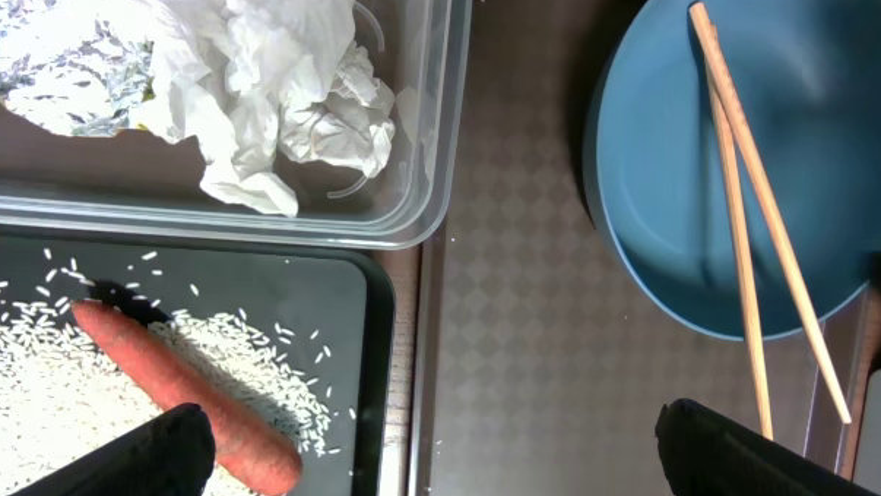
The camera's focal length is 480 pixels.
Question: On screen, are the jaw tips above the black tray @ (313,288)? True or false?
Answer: False

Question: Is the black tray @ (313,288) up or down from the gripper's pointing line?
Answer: Down

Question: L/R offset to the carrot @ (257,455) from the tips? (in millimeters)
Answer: 82 mm to the left

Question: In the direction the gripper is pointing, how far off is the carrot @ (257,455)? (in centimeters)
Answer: 9.0 cm

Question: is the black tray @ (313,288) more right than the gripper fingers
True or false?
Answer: False

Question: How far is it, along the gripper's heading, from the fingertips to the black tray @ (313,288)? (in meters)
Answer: 0.145 m

